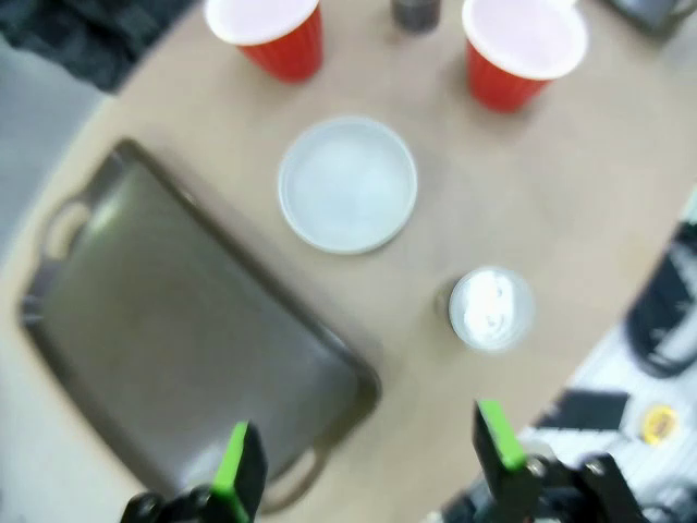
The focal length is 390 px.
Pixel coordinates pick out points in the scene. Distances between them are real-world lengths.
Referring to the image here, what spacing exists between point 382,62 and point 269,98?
0.117 meters

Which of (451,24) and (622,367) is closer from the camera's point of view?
(451,24)

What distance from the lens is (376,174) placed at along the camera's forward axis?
0.353 metres

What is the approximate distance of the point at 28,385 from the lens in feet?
1.204

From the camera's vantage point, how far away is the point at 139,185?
0.358m

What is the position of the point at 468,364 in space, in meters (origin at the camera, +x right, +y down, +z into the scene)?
(0.123, 0.090, 0.357)

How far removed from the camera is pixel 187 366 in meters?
0.361

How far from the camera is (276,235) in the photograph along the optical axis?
1.174ft

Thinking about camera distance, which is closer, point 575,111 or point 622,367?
point 575,111

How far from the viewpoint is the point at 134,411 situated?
36.4 cm

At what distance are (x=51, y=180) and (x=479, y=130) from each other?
0.467m

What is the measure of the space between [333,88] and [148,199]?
0.212 m

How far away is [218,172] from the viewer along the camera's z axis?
35.8cm

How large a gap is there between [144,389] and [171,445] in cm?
6.6

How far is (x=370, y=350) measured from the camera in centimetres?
35.7

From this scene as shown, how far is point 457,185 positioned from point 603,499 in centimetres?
32.0

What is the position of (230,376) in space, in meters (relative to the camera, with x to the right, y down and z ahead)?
(-0.105, 0.102, 0.359)

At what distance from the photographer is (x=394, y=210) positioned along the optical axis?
1.156 ft

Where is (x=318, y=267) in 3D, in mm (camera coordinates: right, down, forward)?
(-19, -2, 358)

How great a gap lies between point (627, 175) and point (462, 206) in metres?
0.209
